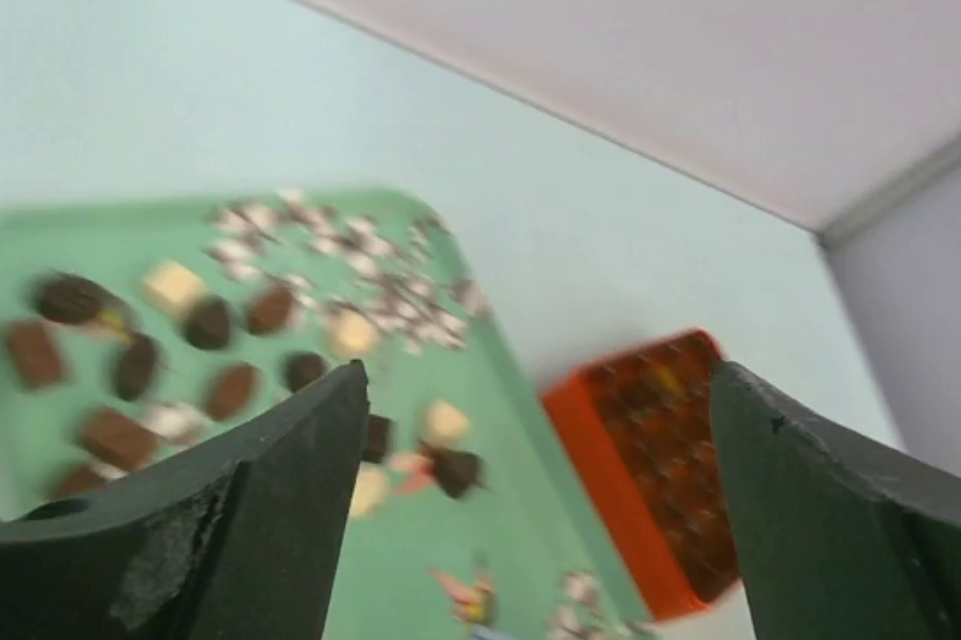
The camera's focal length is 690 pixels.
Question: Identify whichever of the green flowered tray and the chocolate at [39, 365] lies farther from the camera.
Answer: The green flowered tray

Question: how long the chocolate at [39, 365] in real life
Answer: ~0.03m

